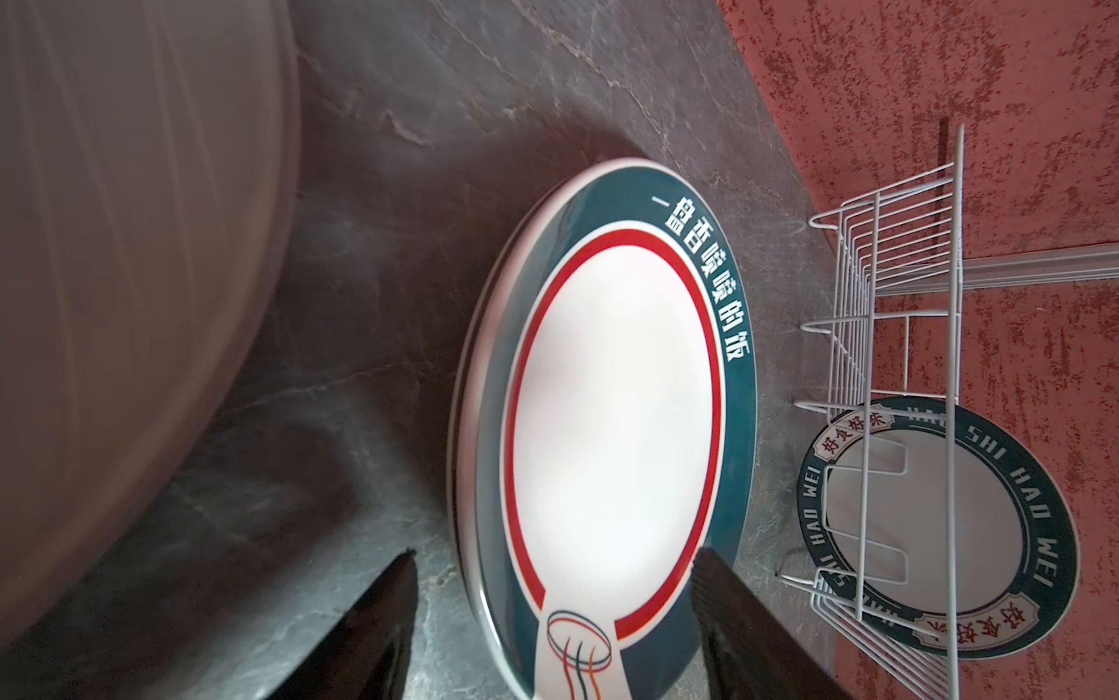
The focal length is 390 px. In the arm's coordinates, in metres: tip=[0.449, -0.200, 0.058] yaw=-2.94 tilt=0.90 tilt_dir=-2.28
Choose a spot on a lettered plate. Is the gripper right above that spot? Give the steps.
Lettered plate: pixel (604, 414)
Going straight down, the gripper lands at: (504, 550)
Error right in the picture ≈ 0.069 m
Error up in the picture ≈ 0.027 m
Picture right, in the arm's axes = (cos(yaw), sin(yaw)) = (cos(-2.94), sin(-2.94)) = (-0.980, -0.200)
Picture up, in the arm's axes = (-sin(yaw), cos(yaw)) = (0.200, -0.980)
Move = error right × picture right + error up × picture up = 0.069 × (-0.980, -0.200) + 0.027 × (0.200, -0.980) = (-0.062, -0.040) m
New position = tip + move = (0.449, -0.200) + (-0.062, -0.040) = (0.387, -0.240) m
Length of the move = √((-0.062)² + (-0.040)²) = 0.074 m
Lined up (within 0.02 m)? 0.074 ≥ 0.02, so no
